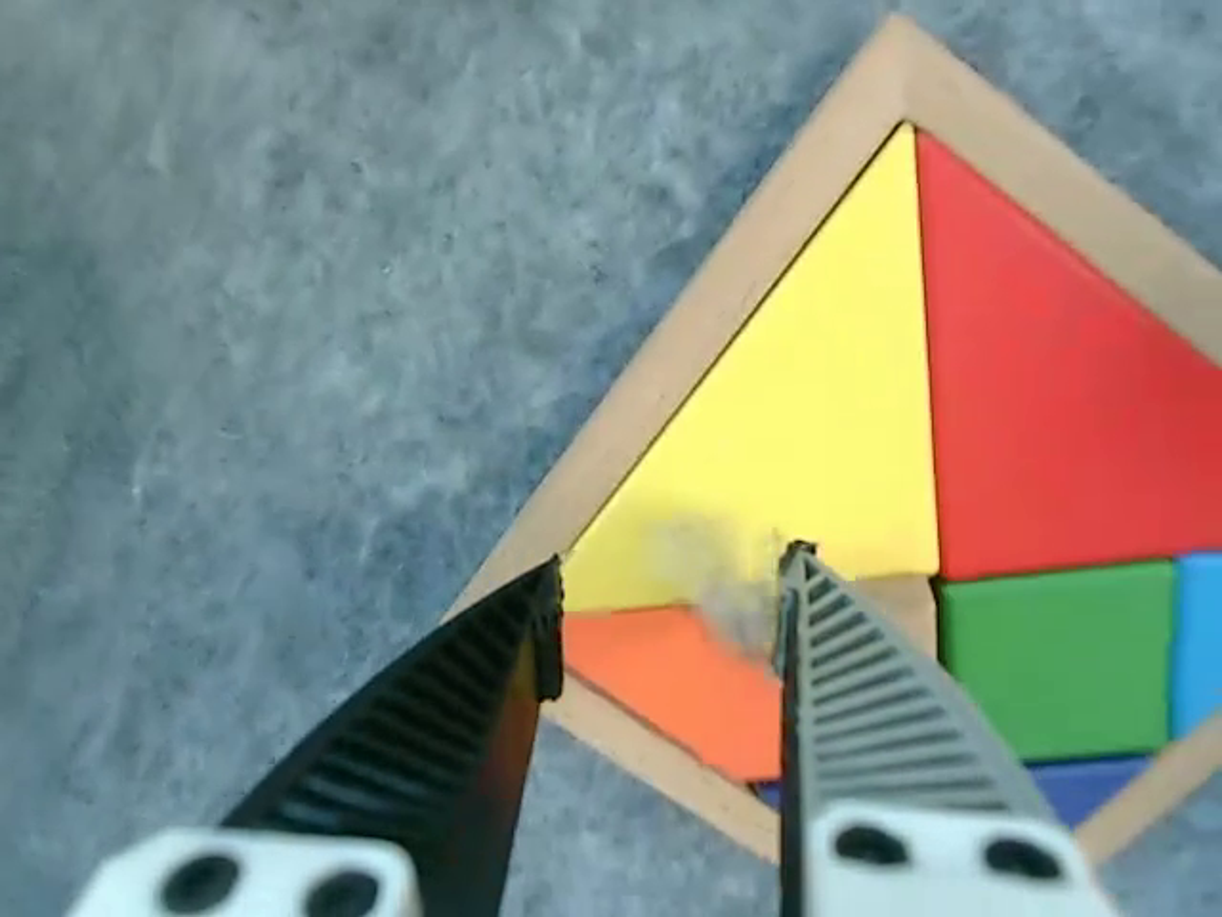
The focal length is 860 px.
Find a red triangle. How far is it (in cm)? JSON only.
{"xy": [1075, 411], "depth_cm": 12.9}
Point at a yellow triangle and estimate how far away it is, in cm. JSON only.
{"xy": [799, 440], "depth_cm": 13.4}
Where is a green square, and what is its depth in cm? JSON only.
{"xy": [1062, 654], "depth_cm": 14.0}
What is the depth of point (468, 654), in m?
0.109
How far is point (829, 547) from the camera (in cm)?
13.9
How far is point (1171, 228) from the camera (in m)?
0.127
